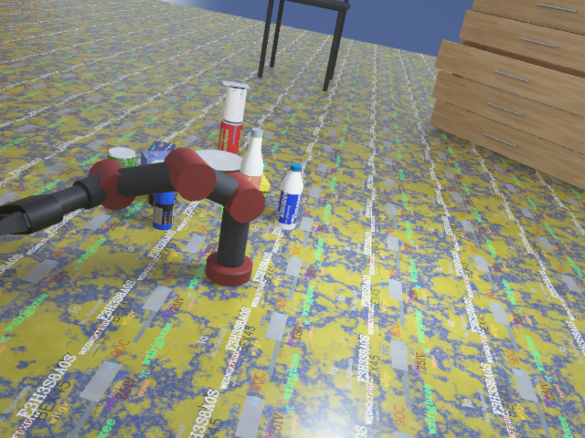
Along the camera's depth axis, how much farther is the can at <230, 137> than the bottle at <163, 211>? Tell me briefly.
by 551 mm

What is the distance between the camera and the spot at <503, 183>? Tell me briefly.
Estimated at 2114 mm.

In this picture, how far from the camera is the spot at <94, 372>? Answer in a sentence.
The camera is 856 mm from the spot at <94, 372>.

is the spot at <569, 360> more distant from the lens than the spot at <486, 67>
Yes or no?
No.

